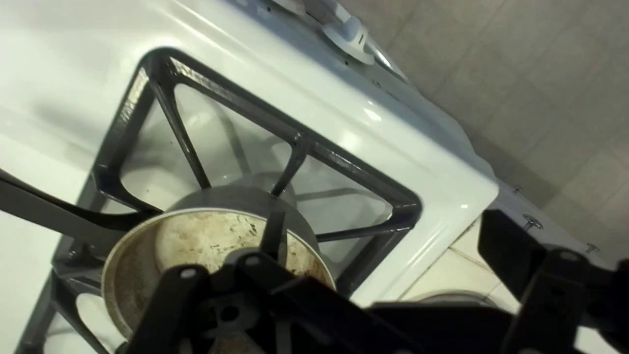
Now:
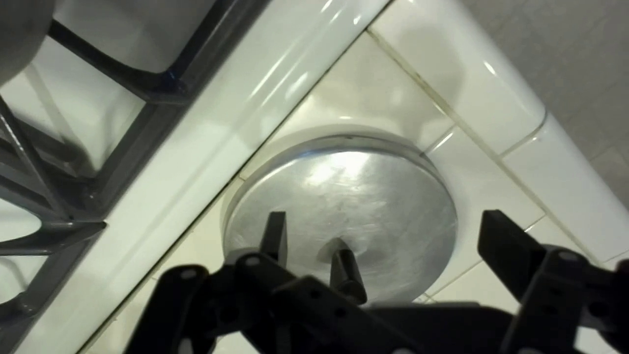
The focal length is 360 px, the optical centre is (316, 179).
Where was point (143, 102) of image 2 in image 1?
hidden
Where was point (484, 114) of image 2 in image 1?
hidden
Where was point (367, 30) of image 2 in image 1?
[451, 247]
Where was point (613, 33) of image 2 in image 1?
[613, 84]
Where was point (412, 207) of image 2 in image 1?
hidden
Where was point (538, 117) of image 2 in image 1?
hidden
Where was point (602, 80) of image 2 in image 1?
[612, 122]
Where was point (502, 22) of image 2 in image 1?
[510, 90]
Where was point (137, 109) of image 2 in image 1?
hidden
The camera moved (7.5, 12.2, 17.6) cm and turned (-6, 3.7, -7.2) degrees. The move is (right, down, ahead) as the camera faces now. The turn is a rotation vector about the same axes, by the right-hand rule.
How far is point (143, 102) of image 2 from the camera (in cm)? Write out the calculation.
Match in image 1: hidden, so can't triangulate
Estimated depth ≈ 22.2 cm
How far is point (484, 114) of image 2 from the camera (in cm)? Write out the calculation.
Match in image 1: hidden, so can't triangulate
Estimated depth ≈ 21.7 cm
